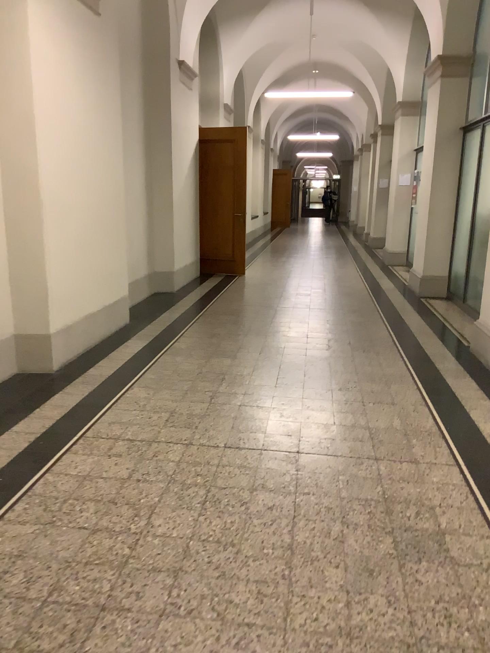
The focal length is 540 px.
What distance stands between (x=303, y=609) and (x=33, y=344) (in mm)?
2933

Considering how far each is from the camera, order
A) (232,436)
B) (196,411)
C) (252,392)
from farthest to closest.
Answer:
1. (252,392)
2. (196,411)
3. (232,436)

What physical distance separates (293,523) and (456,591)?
66 cm

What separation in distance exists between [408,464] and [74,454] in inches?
67.5

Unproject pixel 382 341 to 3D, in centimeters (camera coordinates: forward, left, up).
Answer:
(497, -127, -21)

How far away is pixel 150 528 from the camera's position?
219 centimetres

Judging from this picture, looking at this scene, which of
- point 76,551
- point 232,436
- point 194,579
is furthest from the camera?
point 232,436

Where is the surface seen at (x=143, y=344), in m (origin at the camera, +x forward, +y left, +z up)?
(4.70, 0.88, -0.22)

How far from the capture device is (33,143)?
3656mm

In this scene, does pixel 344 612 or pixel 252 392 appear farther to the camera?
pixel 252 392

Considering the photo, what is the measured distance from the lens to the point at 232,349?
4.66 meters

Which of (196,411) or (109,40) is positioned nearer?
(196,411)

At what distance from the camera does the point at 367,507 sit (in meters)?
2.37

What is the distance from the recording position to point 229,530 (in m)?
2.19

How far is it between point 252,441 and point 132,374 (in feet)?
4.41

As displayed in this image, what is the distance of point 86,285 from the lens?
4672mm

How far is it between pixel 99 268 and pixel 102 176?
2.70 ft

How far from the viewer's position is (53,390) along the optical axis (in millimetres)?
3650

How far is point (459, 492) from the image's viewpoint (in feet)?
8.28

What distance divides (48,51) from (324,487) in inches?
133

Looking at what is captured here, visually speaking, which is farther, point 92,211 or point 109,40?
point 109,40

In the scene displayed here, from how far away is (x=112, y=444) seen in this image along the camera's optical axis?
291 centimetres

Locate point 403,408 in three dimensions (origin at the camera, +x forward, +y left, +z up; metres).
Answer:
(3.49, -1.03, -0.57)
